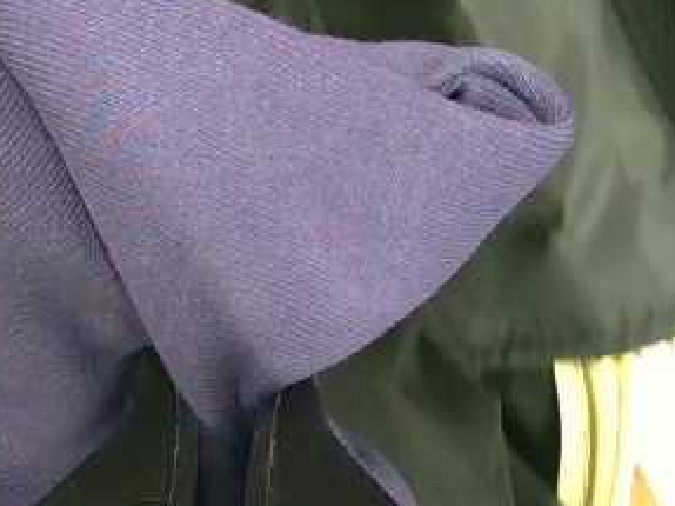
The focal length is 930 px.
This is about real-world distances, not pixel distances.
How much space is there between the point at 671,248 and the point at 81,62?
16.5 cm

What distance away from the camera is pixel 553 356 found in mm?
243

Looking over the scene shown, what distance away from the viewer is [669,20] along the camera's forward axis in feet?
0.68

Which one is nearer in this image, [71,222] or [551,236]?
[71,222]

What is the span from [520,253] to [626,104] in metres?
0.04

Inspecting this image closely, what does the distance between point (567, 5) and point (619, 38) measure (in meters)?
0.01

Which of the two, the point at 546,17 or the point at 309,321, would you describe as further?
the point at 546,17

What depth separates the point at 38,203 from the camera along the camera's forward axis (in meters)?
0.11

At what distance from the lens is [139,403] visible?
11.2cm

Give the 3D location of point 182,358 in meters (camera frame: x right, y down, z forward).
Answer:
(-0.019, 0.013, 0.110)

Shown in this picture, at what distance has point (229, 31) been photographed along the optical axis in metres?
0.10

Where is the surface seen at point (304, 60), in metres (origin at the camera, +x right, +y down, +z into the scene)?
(-0.004, -0.023, 0.108)

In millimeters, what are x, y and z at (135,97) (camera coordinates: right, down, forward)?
(-23, -17, 102)

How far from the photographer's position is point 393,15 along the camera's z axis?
21.9 cm

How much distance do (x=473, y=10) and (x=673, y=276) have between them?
7.9 cm

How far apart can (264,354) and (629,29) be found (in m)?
0.14

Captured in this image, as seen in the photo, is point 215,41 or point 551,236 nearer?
point 215,41

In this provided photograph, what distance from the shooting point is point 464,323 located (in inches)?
9.77

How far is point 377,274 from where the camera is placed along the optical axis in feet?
0.37

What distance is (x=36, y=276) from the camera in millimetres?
113

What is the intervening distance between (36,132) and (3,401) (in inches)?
1.43
